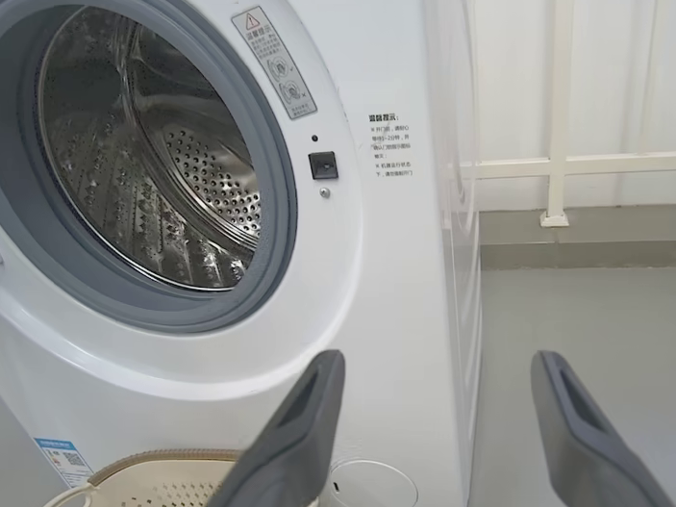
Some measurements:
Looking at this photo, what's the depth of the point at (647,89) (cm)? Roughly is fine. 94 cm.
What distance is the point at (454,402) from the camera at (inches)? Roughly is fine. 17 in.
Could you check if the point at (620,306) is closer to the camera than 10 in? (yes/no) No.
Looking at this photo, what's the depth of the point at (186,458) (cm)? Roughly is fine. 57 cm.
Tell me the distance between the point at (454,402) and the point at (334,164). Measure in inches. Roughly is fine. 10 in.
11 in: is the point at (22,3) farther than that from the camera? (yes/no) Yes.
